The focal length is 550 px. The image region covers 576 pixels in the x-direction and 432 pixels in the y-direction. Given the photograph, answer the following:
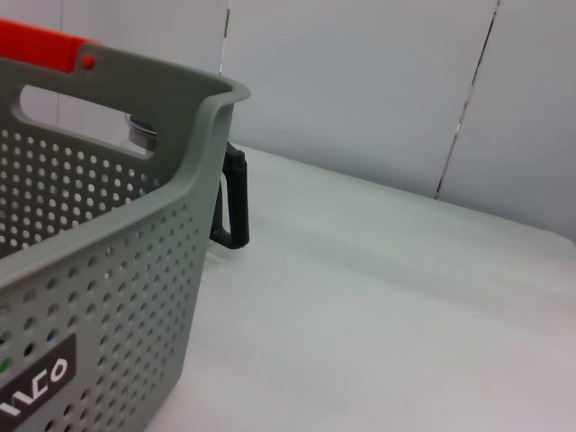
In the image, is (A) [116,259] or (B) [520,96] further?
(B) [520,96]

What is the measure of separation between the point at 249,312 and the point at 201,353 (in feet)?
0.233

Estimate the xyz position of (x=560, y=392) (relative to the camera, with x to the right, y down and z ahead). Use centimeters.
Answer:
(21.6, 13.5, 43.0)

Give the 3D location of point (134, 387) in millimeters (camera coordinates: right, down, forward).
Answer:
(-72, 82, 271)

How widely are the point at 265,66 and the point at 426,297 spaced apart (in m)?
0.484

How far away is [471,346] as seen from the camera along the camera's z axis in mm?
468

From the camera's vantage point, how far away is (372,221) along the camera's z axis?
0.695m

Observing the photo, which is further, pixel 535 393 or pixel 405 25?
pixel 405 25

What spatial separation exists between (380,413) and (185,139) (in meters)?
0.219

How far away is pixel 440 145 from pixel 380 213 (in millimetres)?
188

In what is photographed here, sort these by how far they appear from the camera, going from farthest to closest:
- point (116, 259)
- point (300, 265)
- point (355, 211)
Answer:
point (355, 211)
point (300, 265)
point (116, 259)

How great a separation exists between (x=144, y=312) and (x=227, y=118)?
10.5 cm

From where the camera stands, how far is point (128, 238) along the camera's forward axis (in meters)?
0.221

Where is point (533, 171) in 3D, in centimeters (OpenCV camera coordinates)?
(37.0, -7.1, 81.6)

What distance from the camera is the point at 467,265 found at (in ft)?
2.063

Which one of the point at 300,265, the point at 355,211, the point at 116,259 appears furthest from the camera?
the point at 355,211

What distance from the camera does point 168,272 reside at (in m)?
0.271

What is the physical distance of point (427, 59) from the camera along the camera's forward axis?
0.804m

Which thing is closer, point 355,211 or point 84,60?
point 84,60

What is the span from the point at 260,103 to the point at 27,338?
743 mm

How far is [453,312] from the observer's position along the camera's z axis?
518 mm

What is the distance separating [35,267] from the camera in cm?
16.2

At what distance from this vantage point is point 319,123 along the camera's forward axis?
0.875 m
